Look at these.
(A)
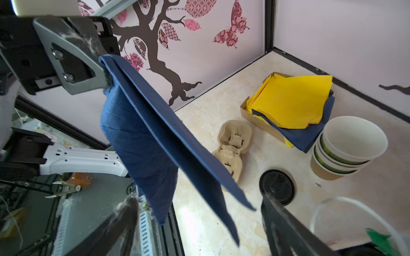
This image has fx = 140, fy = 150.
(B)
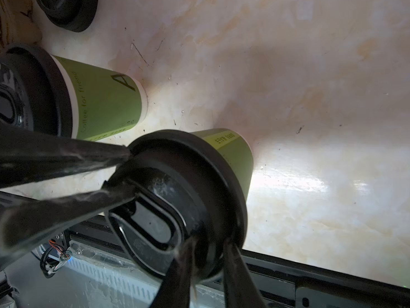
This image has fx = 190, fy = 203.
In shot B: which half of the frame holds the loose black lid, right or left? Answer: left
